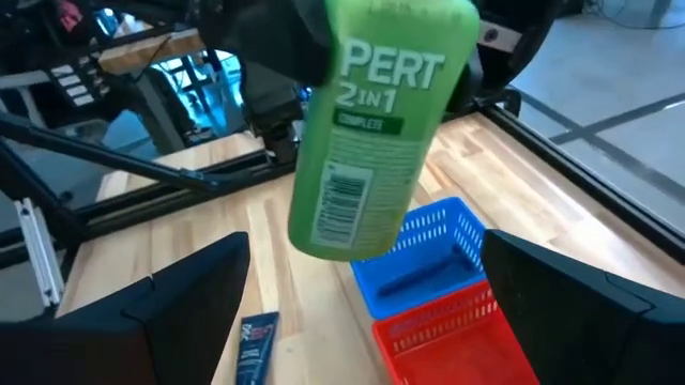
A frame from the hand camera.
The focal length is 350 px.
What's the camera depth reading for the blue tube at (x=254, y=348)?
Options: 0.373m | 0.184m | 0.091m
-> 0.373m
Does pixel (x=155, y=318) lie farther from the camera than pixel (x=297, y=88)?
Options: Yes | No
-> No
From this vantage point, how far off is pixel (x=491, y=65)?
Options: 0.123m | 0.174m | 0.087m
-> 0.174m
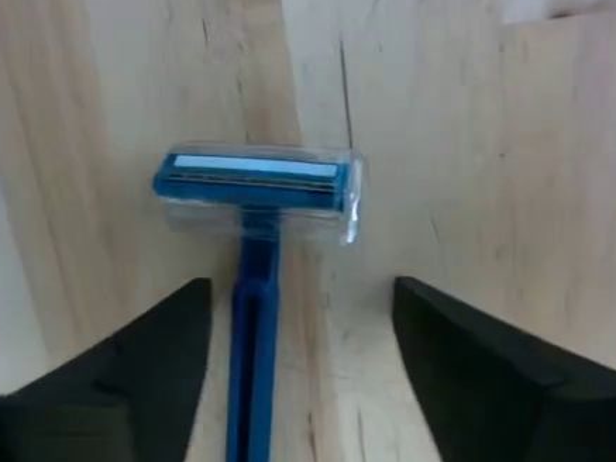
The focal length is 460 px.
What's the camera depth reading for the blue razor at (x=258, y=211)?
Options: 0.090m | 0.022m | 0.057m | 0.036m
-> 0.090m
Does pixel (x=481, y=406) lie farther from the camera than pixel (x=178, y=145)?
Options: No | Yes
-> No
From this vantage point, how far off is pixel (x=392, y=433)?
Options: 0.060m | 0.112m | 0.032m | 0.211m
-> 0.112m
